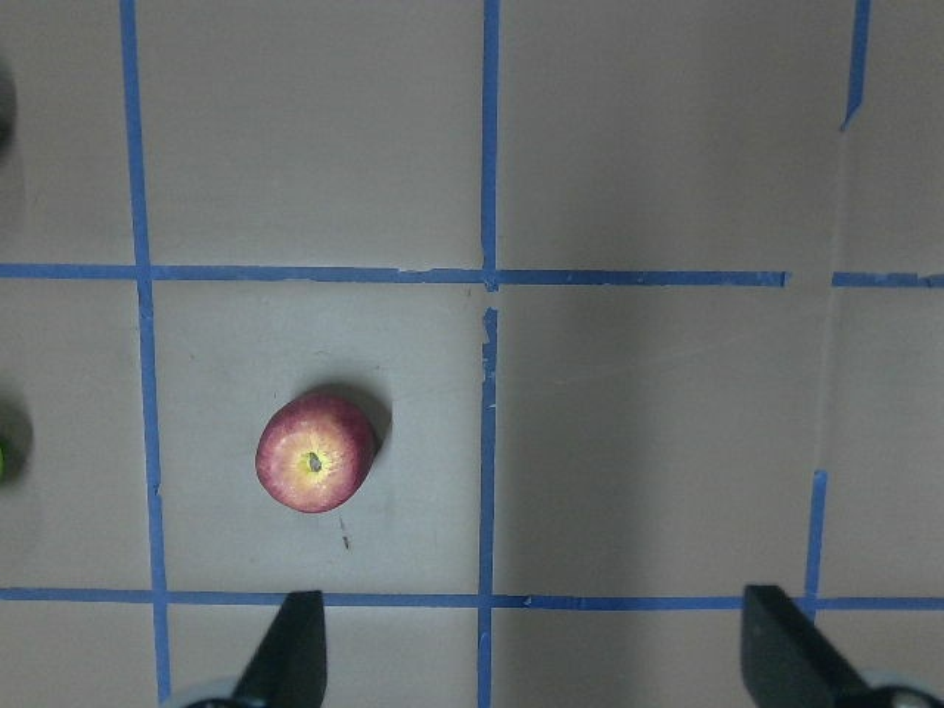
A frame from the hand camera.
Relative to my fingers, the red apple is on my left.
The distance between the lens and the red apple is 42.6cm.
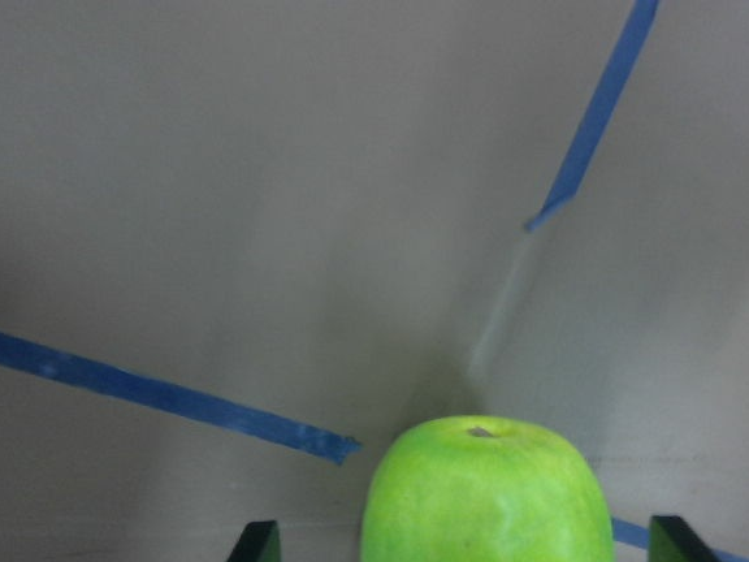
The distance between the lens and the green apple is 17.0cm.
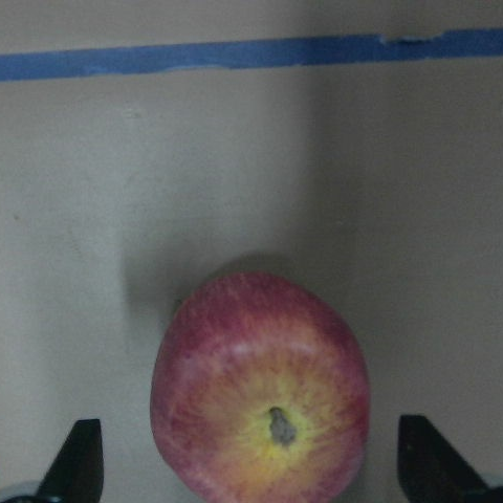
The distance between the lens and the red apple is 14.3cm.
